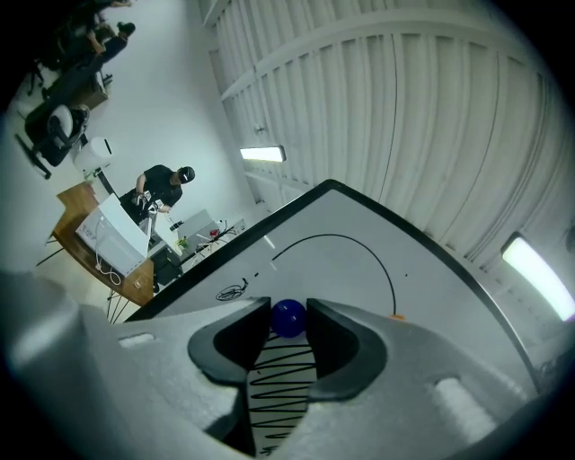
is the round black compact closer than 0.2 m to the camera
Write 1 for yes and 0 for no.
No round black compact visible
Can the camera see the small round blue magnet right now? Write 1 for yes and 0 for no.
1
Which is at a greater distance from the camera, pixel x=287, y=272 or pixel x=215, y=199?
Pixel x=215, y=199
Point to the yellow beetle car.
Not in frame
